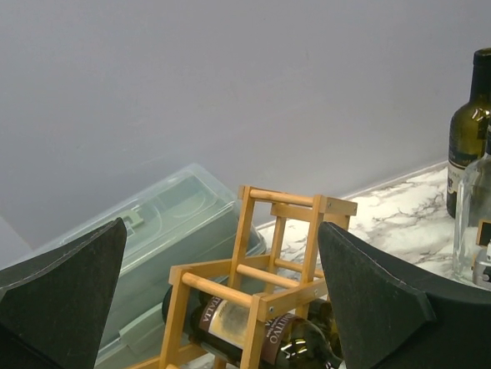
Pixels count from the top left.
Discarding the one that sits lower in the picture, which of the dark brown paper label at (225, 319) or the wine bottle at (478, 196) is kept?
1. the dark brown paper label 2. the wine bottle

2. the wine bottle

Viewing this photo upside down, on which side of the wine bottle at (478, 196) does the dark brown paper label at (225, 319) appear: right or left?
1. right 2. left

1. right

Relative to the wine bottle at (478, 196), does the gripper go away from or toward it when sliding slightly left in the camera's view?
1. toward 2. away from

2. away from

